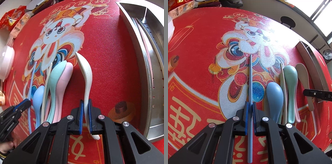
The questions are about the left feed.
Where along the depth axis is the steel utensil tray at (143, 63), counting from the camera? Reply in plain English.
About 3.0 in from the camera.
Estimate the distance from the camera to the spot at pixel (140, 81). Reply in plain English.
4.0 in.
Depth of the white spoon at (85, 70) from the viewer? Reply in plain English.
About 4.2 in from the camera.
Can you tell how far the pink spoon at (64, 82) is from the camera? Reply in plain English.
Approximately 5.0 in.
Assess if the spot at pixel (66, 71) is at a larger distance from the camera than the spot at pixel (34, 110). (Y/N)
N
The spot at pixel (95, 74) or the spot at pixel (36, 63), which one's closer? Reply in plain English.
The spot at pixel (95, 74) is nearer.
